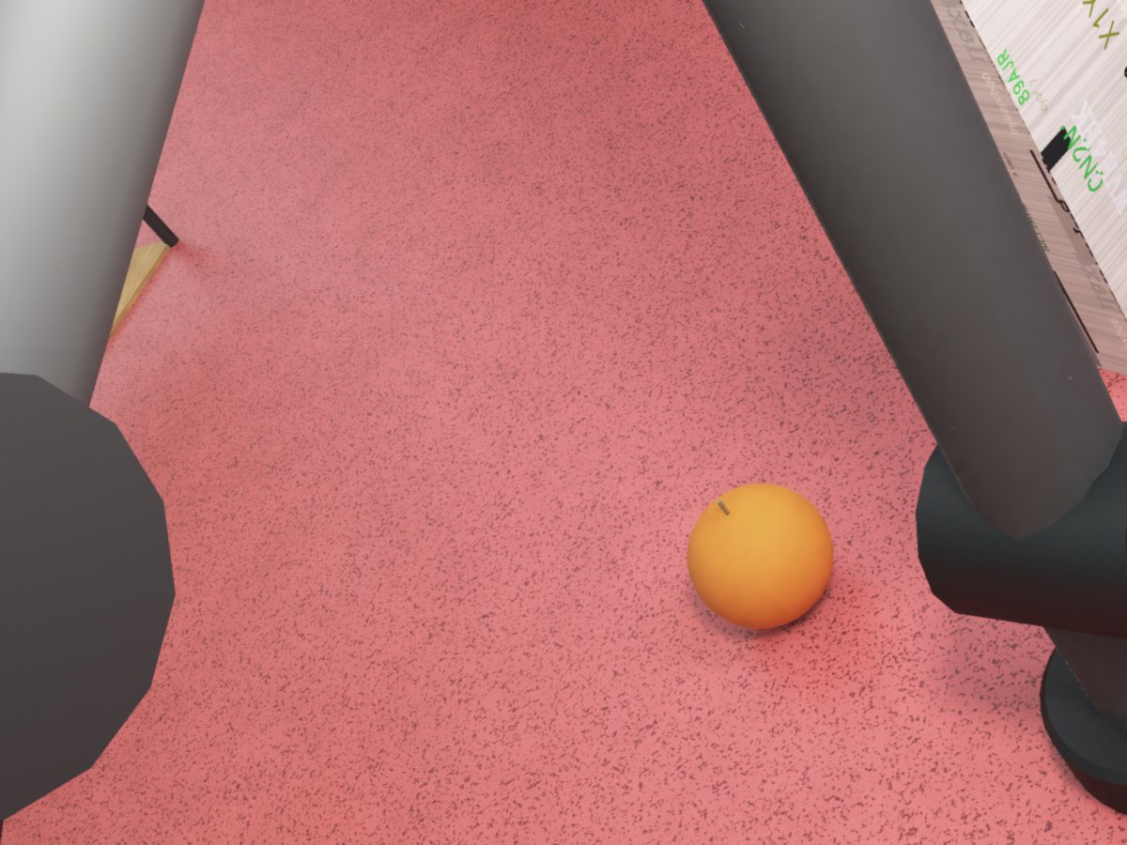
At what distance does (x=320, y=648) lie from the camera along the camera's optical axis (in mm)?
1190

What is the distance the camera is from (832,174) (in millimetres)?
604

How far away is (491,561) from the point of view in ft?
3.781

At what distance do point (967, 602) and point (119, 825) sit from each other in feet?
2.164

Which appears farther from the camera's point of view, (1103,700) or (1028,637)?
(1028,637)

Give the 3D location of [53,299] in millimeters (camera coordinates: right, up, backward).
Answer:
(-101, 24, -361)

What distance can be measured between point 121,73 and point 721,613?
63.0 centimetres

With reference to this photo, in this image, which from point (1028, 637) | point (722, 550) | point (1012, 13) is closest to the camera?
point (1012, 13)

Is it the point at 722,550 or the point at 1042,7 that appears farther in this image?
the point at 722,550

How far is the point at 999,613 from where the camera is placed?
0.729 metres

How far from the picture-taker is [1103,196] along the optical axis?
88.2 cm

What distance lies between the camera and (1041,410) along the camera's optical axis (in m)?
0.655

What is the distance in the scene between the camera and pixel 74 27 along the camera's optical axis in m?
0.365

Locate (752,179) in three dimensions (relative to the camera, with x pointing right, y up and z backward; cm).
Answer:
(13.4, 17.1, -129.1)

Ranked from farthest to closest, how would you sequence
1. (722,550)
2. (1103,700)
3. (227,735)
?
(227,735)
(722,550)
(1103,700)

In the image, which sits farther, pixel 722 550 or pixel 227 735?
pixel 227 735

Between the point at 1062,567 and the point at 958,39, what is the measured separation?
10.58 inches

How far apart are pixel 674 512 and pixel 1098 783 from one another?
0.369 meters

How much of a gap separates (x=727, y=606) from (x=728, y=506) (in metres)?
0.052

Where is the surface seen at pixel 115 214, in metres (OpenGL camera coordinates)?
(-0.092, 0.043, -0.374)

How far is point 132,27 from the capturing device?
374mm

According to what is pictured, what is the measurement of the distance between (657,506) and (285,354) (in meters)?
0.502

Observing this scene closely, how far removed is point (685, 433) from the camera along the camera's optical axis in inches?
44.64
